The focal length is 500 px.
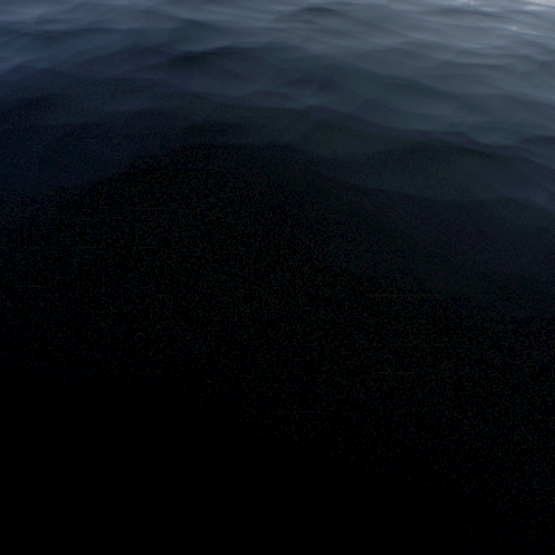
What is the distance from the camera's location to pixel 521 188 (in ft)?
54.3

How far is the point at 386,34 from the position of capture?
26232mm

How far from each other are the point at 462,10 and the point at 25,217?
31743 millimetres

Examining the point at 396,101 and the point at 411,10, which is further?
the point at 411,10

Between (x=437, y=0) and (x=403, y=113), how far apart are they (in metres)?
19.5

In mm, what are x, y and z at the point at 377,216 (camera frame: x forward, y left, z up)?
(14540, -2920, 1868)

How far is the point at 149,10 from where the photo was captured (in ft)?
80.8

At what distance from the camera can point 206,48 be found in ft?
71.6

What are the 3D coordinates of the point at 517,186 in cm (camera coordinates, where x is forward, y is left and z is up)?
(1658, -801, 312)

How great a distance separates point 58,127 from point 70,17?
10.9 meters

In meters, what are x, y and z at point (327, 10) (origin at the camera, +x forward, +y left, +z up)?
(28.19, -3.08, 16.32)

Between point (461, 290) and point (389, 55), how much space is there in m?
16.2

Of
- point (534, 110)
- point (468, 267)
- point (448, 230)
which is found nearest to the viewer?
point (468, 267)

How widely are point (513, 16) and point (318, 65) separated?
62.8ft

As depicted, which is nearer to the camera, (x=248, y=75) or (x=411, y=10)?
(x=248, y=75)

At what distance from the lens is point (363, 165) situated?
16.4m

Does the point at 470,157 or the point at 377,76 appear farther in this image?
the point at 377,76

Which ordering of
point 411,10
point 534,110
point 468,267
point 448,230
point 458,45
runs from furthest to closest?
point 411,10
point 458,45
point 534,110
point 448,230
point 468,267

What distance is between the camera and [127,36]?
2173 cm

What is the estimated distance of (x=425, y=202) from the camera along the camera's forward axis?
50.4ft

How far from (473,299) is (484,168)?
676 centimetres

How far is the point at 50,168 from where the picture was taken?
14176 millimetres

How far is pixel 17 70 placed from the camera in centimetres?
1807
